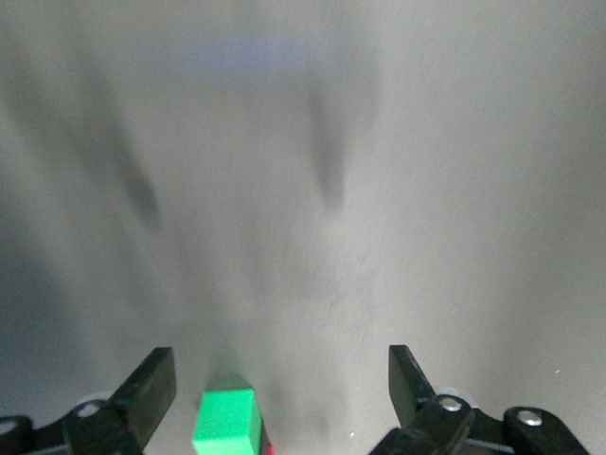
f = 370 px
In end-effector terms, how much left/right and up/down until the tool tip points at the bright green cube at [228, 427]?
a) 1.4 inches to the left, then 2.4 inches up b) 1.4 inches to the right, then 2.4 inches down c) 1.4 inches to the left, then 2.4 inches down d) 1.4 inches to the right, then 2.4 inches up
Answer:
c
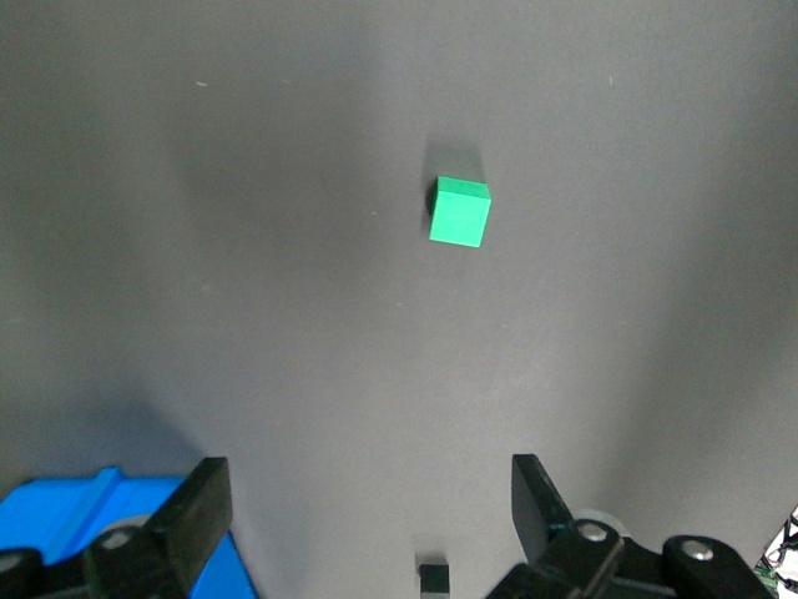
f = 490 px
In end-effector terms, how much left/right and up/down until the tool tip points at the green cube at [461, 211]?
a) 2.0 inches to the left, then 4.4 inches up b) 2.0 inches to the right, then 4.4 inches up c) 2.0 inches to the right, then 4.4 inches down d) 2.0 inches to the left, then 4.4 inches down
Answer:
b
